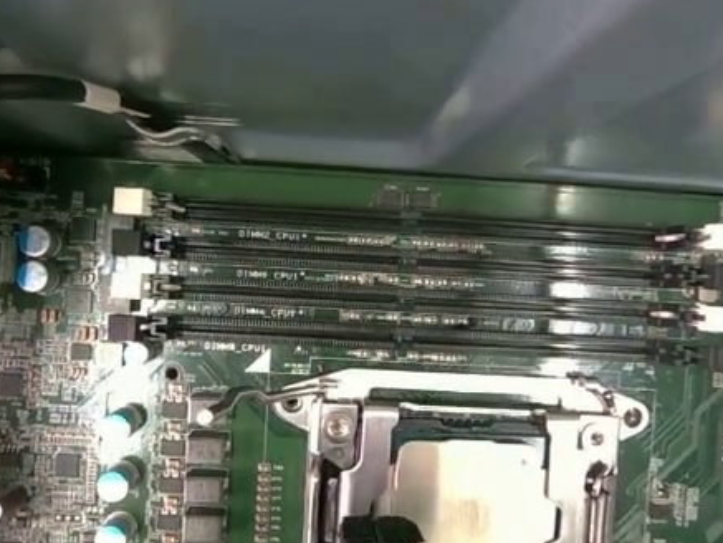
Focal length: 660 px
How far is the spot at (244, 277) from where the picture was taken?
approximately 17.2 cm
Distance between the spot at (578, 242) and the spot at (244, 277) please
approximately 9.0 cm
Estimate how far from the lens the spot at (440, 454) is.
approximately 17.1 cm
what depth is the spot at (578, 242) at
approximately 18.1 cm
Any idea how far the spot at (197, 527) is from the spot at (250, 131)?
approximately 10.2 cm
Compute the depth of the spot at (250, 131) in camera coordinates.
approximately 16.0 cm
How far apart are the spot at (242, 211) and the spot at (156, 328) in real space, point to point?
approximately 3.8 cm
Depth of the spot at (197, 527) from the viewer?
approximately 16.6 cm
